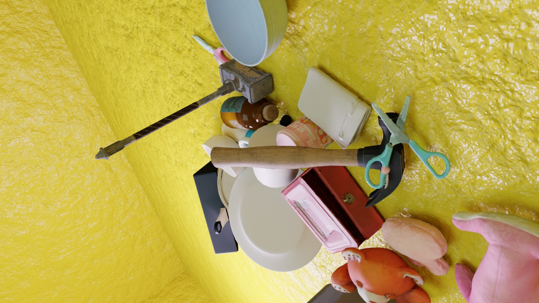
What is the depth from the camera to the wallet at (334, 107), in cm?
58.3
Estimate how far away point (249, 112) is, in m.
0.726
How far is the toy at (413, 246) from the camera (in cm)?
58.0
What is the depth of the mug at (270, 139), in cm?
73.3
